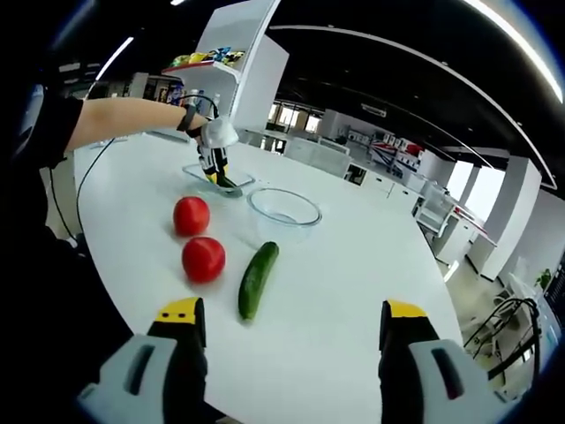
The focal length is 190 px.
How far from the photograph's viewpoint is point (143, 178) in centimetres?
43.4

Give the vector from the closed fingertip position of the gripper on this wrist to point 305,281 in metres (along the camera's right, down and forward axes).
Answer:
(0.008, 0.063, 0.178)

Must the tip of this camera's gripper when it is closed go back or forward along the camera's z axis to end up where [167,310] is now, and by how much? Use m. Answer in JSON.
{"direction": "back", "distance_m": 0.054}

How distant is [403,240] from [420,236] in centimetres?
18.8

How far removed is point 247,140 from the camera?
3.006 m

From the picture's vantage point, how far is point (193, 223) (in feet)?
0.967

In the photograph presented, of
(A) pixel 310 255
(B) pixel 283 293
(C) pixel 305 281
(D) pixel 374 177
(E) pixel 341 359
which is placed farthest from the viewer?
(D) pixel 374 177

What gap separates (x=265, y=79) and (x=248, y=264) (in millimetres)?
3472

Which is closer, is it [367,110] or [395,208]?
[395,208]

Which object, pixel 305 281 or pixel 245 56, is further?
pixel 245 56

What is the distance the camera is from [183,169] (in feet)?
1.413

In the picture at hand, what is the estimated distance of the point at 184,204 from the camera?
29.3 cm

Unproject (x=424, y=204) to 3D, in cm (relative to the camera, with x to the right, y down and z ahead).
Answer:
(172.3, -11.2, 204.0)

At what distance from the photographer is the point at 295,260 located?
0.349m

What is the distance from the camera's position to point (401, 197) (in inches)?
83.79

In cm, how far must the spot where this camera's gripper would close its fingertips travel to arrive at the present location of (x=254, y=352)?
13.1

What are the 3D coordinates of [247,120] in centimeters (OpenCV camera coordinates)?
(-80.0, -157.9, 283.8)

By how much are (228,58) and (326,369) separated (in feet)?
4.987

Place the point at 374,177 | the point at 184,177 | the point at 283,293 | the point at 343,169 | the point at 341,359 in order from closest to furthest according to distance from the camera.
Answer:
the point at 341,359, the point at 283,293, the point at 184,177, the point at 343,169, the point at 374,177

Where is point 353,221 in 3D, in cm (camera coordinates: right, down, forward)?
(19.6, 2.8, 59.6)

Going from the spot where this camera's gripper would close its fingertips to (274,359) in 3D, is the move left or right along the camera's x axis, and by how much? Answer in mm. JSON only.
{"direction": "left", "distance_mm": 35}

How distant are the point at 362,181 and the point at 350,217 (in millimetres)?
1873

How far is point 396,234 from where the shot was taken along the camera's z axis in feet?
1.994

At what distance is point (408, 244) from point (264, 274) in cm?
53.4

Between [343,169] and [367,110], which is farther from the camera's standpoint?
[367,110]

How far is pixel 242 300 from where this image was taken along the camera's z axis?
0.215m

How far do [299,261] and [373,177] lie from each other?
2.168 metres
